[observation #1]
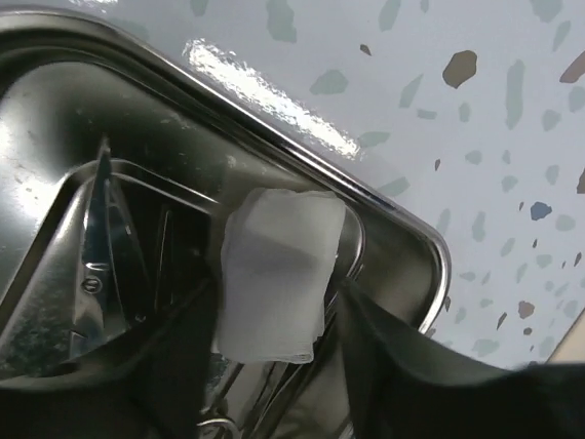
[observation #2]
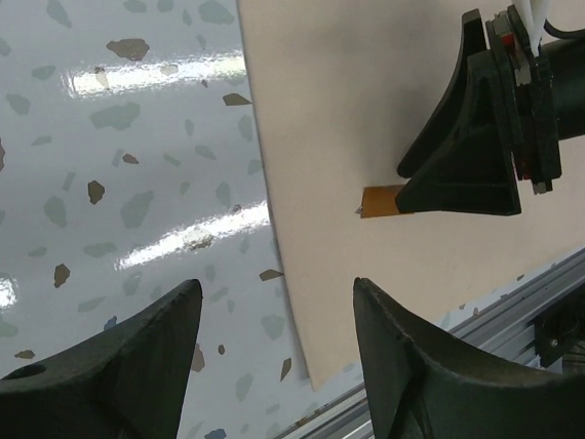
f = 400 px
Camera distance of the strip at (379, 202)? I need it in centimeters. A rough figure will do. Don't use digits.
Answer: thirty-one centimetres
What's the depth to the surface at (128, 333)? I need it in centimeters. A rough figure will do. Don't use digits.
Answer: nine centimetres
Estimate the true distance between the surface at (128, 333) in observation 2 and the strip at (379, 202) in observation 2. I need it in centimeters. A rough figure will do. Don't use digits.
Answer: twenty-five centimetres
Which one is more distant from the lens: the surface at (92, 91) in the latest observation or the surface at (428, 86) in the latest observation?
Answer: the surface at (428, 86) in the latest observation
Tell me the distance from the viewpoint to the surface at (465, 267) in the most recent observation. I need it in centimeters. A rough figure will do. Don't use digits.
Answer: thirty-eight centimetres
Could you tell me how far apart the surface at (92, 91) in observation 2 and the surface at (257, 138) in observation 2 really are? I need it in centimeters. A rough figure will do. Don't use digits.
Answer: ten centimetres
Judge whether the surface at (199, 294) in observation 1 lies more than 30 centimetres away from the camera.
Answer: no
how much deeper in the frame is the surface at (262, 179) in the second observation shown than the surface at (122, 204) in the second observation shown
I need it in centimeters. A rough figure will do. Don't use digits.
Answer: four centimetres
